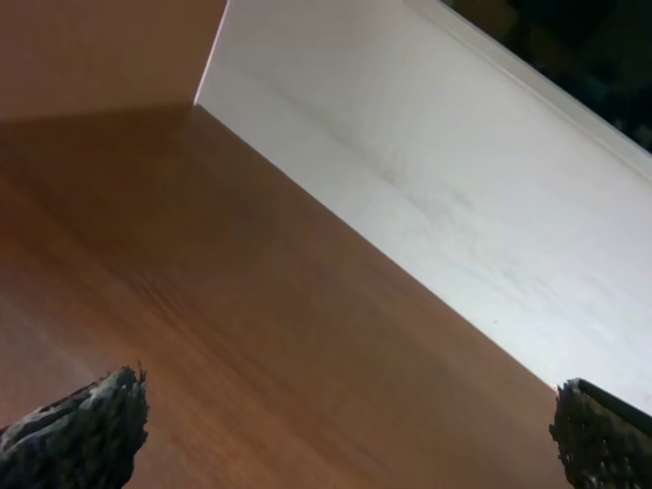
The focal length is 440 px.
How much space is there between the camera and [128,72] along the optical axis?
688mm

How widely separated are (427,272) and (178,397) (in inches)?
19.41

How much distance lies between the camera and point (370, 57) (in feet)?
2.30

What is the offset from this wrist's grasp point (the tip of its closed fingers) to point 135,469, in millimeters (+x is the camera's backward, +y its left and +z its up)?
(-266, 158, -145)

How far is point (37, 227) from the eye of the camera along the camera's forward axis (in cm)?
48.4

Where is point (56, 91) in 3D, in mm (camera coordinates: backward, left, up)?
(-609, 356, 203)

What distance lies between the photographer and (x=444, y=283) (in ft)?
2.55

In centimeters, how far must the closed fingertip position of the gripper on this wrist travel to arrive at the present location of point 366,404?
46.1

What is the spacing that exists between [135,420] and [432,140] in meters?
0.68

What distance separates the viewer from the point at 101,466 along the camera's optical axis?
3.29 inches

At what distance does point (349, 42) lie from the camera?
706 mm

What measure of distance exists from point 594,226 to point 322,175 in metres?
0.46

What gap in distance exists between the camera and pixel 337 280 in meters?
0.68

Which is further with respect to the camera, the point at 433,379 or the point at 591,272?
the point at 591,272

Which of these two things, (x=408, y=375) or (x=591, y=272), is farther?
(x=591, y=272)

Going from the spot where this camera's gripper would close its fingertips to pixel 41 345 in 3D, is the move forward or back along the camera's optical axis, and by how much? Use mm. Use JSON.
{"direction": "forward", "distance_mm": 302}

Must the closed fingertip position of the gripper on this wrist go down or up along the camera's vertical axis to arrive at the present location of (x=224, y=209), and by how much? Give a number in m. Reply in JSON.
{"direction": "up", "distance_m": 0.085}

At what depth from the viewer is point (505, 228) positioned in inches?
27.52

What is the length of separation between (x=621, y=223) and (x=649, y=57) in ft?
2.48

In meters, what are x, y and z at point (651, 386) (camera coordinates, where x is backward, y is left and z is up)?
(-0.681, -0.537, -0.234)

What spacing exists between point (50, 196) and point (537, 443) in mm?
723

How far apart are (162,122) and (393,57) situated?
0.40 meters

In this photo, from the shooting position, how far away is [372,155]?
2.474 feet

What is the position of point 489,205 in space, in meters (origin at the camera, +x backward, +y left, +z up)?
(-0.698, -0.267, 0.063)

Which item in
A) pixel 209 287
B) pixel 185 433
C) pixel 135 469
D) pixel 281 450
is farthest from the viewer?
pixel 209 287

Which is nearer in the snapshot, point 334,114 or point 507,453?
point 507,453

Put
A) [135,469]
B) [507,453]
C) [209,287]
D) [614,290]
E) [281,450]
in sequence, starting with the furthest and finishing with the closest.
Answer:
[614,290] > [507,453] > [209,287] > [281,450] > [135,469]
